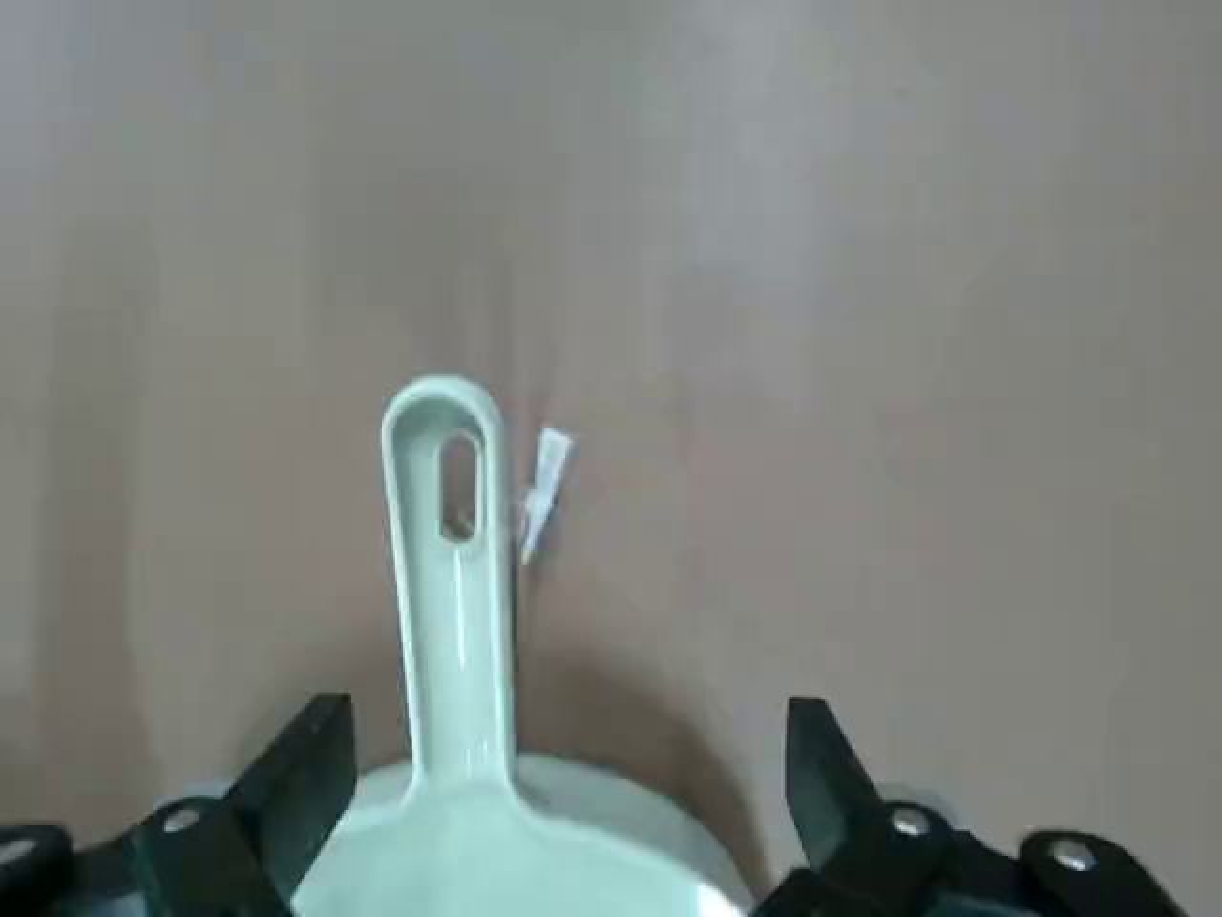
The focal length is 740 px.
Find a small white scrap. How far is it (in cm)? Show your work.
Position in the image: (545, 486)
Edge pixels: (528, 563), (559, 430)
Size in pixels = √((559 - 528)² + (563 - 430)²) = 137 px
Physical size ≈ 5.2 cm
Distance = focal length · physical size / size in pixels = 740 · 5.2 / 137 = 28.1 cm
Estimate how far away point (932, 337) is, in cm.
27.6
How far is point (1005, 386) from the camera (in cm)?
27.5
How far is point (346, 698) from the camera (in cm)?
13.7
